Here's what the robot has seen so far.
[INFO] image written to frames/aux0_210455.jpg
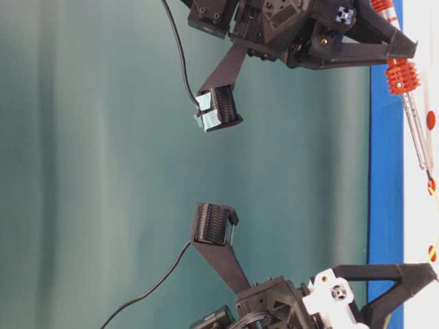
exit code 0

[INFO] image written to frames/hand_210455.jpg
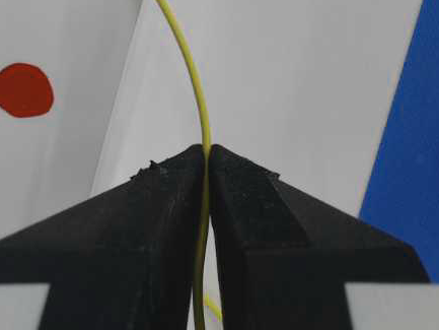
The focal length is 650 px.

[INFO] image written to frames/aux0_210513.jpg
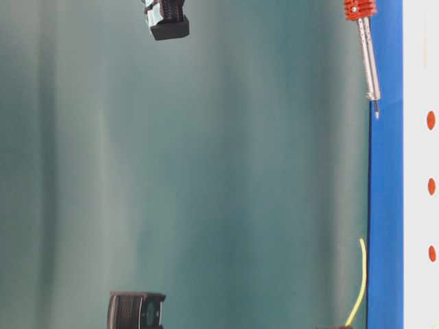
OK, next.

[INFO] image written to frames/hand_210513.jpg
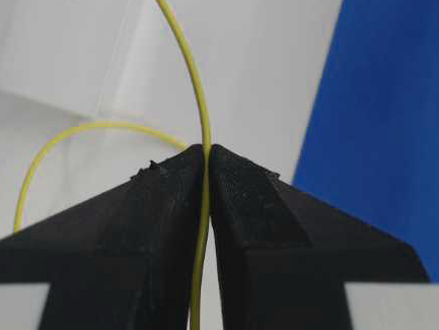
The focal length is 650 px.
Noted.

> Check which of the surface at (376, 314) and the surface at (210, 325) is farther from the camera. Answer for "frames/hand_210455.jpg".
surface at (210, 325)
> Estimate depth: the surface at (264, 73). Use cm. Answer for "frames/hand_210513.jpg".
27.4
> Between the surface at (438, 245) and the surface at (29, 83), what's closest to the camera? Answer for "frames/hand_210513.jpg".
surface at (29, 83)
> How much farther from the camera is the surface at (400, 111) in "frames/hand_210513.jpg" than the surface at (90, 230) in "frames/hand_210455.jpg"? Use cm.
20.2
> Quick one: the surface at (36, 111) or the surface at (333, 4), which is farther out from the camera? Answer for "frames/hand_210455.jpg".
surface at (333, 4)
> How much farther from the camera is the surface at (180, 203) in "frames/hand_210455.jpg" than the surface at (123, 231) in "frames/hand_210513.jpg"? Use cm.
2.9
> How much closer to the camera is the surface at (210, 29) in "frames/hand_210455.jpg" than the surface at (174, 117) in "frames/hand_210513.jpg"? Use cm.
6.5
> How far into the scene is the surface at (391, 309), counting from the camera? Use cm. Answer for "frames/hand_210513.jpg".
6.9
